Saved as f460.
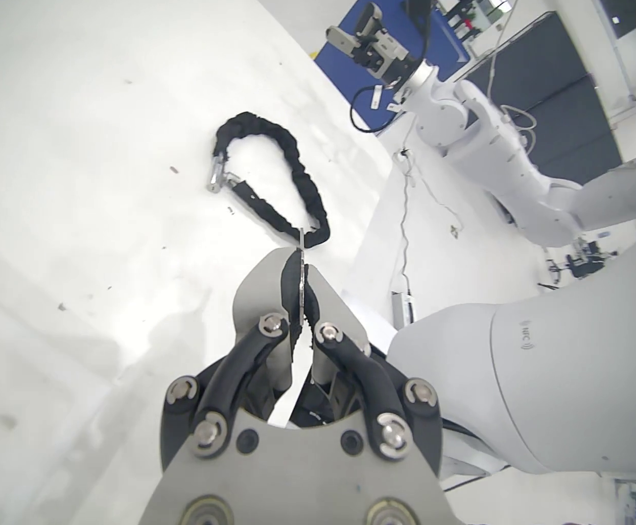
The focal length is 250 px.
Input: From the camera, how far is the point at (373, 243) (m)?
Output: 1.62 m.
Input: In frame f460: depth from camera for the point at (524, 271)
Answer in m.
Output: 3.73 m.
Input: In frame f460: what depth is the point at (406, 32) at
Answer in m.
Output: 0.83 m.
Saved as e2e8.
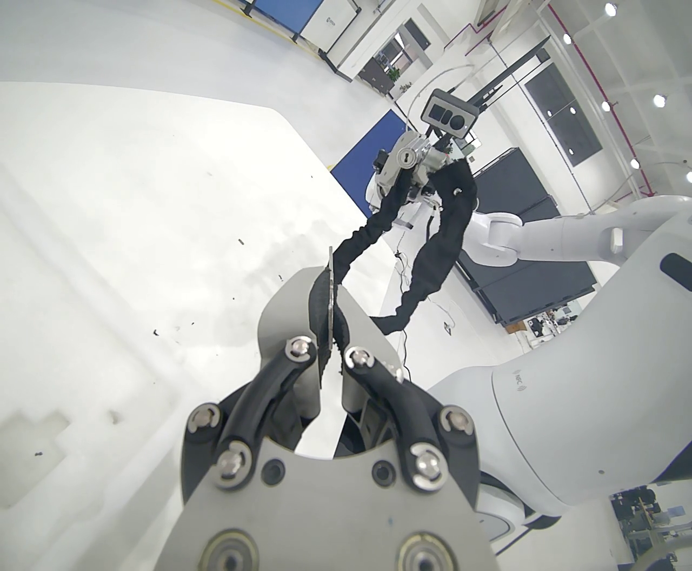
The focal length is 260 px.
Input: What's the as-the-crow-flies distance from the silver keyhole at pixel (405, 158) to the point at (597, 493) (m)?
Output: 0.47 m.
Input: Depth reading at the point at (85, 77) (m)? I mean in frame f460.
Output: 0.25 m.
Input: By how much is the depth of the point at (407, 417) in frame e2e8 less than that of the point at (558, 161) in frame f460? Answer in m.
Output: 3.22 m.
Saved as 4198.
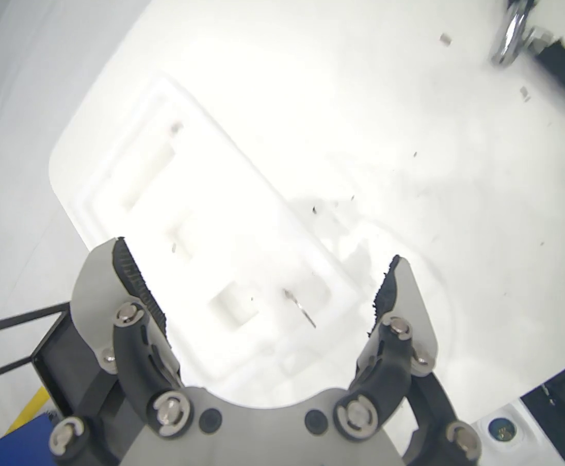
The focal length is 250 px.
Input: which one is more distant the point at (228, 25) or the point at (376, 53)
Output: The point at (228, 25).
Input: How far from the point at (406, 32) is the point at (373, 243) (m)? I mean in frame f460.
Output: 1.04 m.
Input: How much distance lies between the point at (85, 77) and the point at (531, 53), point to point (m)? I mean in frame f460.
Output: 4.42 m.
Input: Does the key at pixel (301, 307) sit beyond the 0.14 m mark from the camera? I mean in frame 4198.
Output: Yes.
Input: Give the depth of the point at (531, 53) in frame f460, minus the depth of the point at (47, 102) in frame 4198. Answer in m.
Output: 1.58 m.
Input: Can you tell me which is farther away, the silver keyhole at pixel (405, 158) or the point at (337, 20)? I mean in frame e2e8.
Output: The point at (337, 20).
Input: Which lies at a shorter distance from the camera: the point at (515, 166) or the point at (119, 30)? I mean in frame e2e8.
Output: The point at (119, 30).
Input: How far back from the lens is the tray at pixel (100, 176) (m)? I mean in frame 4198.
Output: 0.27 m.
